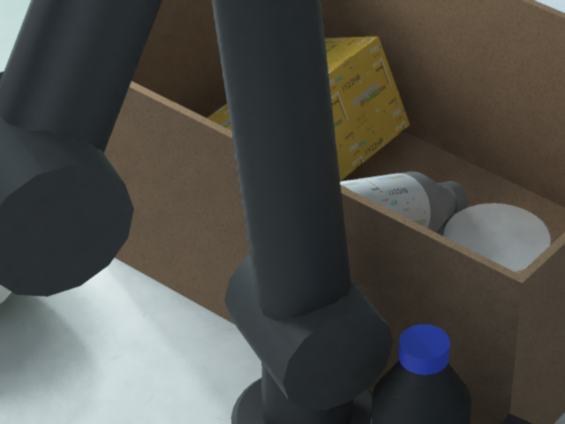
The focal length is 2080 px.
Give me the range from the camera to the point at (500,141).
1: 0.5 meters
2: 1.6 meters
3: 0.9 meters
2
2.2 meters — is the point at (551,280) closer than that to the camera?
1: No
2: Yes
2
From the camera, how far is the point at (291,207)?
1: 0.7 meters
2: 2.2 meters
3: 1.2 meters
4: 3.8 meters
3
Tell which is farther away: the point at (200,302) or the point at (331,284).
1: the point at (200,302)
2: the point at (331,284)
1
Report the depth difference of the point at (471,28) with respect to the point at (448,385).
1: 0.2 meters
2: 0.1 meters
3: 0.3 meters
3
